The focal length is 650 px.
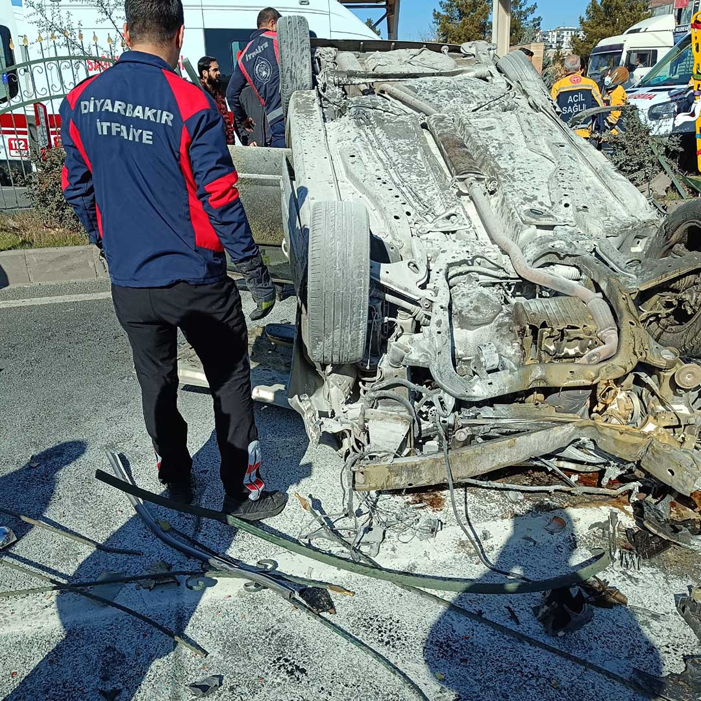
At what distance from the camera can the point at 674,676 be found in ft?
7.23

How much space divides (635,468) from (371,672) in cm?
142

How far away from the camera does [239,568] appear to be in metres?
2.68

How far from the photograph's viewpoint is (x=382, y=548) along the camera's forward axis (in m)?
2.83

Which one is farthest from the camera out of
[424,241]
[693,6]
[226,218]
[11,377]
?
[693,6]

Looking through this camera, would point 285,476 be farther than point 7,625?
Yes

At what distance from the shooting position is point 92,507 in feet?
10.4

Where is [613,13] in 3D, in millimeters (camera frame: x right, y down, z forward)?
(9406, -12057, 23141)

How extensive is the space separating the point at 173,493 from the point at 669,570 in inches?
88.6

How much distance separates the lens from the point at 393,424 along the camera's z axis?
2779 mm

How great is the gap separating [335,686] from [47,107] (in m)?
9.45

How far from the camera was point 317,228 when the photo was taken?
8.95 feet

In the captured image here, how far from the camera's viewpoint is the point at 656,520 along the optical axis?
2.83 m

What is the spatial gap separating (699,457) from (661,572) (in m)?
0.52

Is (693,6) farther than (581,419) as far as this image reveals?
Yes

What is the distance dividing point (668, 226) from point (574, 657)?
211cm

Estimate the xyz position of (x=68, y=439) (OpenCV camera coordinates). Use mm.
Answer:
(-1640, 515, 3756)

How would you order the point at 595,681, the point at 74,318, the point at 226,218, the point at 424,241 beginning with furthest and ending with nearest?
the point at 74,318 > the point at 424,241 > the point at 226,218 > the point at 595,681

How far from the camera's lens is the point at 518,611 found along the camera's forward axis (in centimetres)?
250

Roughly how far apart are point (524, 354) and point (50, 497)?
2.43 metres

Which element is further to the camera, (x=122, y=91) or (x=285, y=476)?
(x=285, y=476)

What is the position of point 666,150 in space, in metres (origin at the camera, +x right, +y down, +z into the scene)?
(4.23, -2.67, 8.63)

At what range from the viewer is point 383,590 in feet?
8.55
